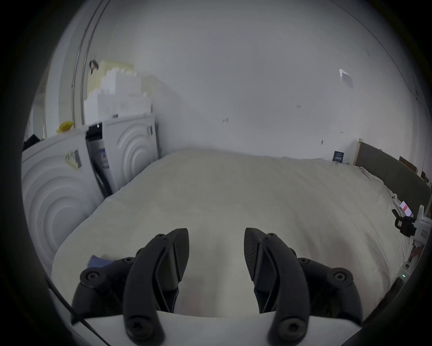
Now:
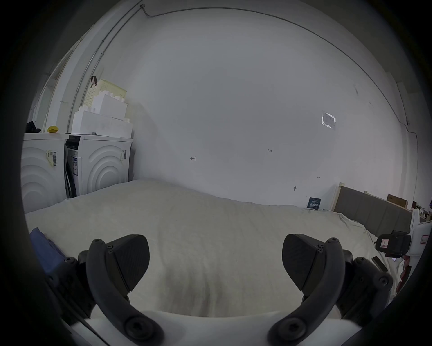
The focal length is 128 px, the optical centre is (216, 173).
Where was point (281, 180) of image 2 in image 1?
[310, 135]
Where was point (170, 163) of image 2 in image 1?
[201, 128]
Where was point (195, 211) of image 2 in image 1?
[249, 171]
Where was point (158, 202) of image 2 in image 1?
[211, 169]
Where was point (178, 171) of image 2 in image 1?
[211, 136]
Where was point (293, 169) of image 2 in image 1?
[320, 124]
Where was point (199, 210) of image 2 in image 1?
[251, 169]
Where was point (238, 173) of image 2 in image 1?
[271, 130]
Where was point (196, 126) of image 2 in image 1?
[223, 87]
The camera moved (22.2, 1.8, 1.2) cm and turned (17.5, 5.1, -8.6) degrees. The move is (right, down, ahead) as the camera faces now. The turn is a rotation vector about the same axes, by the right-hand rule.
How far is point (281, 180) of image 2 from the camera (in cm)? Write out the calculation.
Match in image 1: (310, 135)
Lens distortion: too large to triangulate
Depth by eye: about 105.5 cm
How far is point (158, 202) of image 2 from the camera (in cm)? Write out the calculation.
Match in image 1: (211, 169)
Lens distortion: too large to triangulate
Depth by eye: about 65.5 cm
